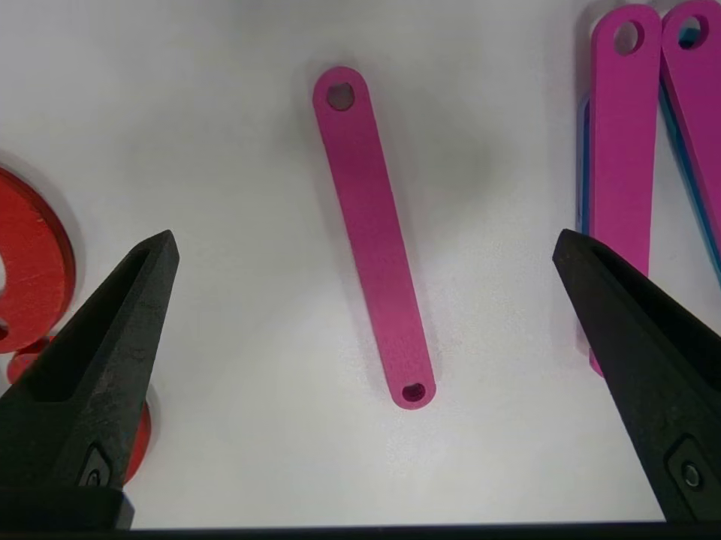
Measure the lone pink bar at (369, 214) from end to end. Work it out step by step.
Actual size ≈ 12.8 cm
Edge pixels: (333, 67), (418, 408)
Size in pixels = √((418 − 333)² + (408 − 67)²) = 351 px
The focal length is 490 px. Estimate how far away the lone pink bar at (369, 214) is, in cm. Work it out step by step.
Depth = focal length × actual size / size in pixels = 490 × 12.8 / 351 = 17.9 cm
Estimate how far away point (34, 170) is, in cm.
15.9
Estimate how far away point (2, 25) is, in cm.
14.4
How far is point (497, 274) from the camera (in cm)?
18.1
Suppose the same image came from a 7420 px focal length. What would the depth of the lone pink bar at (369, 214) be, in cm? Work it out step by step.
Depth = focal length × actual size / size in pixels = 7420 × 12.8 / 351 = 270.6 cm
